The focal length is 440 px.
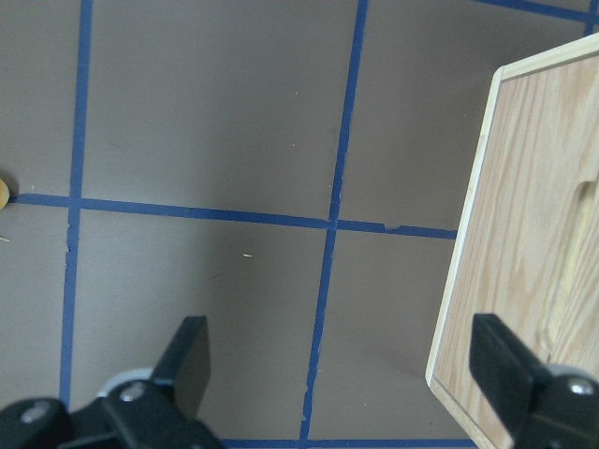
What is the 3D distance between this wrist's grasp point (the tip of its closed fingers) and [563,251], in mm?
229

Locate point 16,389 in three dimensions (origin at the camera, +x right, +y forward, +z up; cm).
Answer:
(-27.6, 41.3, -15.8)

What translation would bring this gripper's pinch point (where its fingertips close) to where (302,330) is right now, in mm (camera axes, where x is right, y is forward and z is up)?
(-16, 289, -71)

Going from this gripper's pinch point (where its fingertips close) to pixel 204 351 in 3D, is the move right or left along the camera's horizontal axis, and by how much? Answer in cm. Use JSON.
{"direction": "left", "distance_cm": 4.4}

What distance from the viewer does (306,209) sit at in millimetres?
430

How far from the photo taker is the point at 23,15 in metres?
0.368

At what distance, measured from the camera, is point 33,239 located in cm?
39.6

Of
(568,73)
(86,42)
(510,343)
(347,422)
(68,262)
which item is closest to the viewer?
(510,343)

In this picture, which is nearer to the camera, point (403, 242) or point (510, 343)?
point (510, 343)

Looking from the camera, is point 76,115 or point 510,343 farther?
point 76,115

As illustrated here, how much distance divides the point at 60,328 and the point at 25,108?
202 mm

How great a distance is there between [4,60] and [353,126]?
0.311m

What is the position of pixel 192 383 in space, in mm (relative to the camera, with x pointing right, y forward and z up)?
(-33, 125, -46)

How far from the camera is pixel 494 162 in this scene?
0.411 meters

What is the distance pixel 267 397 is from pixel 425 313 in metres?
0.187

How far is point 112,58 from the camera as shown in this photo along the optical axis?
0.383 meters

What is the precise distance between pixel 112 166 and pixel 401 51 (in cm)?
29.1

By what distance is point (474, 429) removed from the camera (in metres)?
0.378

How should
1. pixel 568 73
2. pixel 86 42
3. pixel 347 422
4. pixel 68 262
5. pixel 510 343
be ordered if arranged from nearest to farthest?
pixel 510 343 → pixel 568 73 → pixel 86 42 → pixel 68 262 → pixel 347 422

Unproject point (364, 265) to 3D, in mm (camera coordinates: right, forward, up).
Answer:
(59, 447, -43)

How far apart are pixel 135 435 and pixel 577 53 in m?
0.377

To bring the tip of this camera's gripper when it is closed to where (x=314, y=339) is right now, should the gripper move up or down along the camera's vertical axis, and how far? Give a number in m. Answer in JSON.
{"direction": "down", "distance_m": 0.081}

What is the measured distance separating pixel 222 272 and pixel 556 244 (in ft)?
0.943

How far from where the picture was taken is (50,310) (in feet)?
1.336

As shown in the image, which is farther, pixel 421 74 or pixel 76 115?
pixel 421 74

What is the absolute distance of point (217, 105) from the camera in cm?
40.3

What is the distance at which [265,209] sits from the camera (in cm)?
42.4
